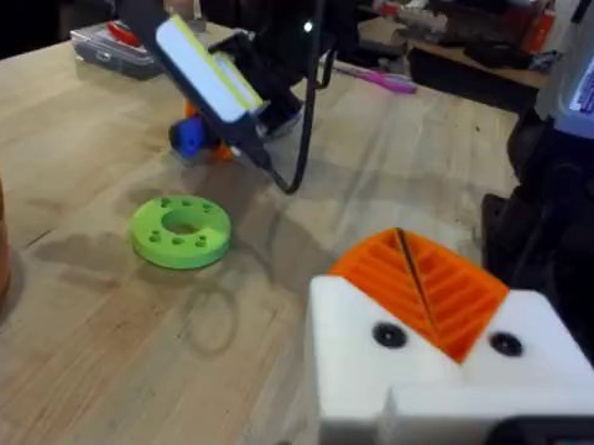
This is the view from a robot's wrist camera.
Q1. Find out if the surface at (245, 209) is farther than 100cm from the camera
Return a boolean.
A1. False

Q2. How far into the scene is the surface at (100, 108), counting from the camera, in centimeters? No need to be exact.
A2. Roughly 59cm.

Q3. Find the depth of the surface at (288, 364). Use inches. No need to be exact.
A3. Roughly 13in.

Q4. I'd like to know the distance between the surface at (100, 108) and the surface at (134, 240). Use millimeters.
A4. Roughly 288mm.

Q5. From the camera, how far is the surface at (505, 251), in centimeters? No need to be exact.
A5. Roughly 47cm.

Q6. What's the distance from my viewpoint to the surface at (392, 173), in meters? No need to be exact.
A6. Roughly 0.60m.

